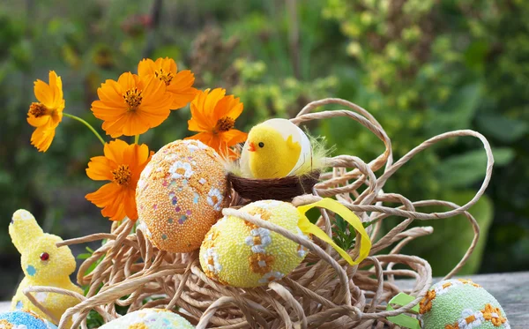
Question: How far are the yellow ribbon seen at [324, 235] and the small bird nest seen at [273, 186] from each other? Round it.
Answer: 2 inches

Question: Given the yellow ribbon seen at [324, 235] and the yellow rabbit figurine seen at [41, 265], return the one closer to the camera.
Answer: The yellow ribbon

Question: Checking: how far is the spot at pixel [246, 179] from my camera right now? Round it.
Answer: 19 inches

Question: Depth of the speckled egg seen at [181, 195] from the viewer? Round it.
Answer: 19 inches

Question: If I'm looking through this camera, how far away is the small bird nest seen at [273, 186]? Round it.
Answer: 19 inches

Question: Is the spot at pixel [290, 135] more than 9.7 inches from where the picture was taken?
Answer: Yes

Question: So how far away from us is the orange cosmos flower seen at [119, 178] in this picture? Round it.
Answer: 20 inches

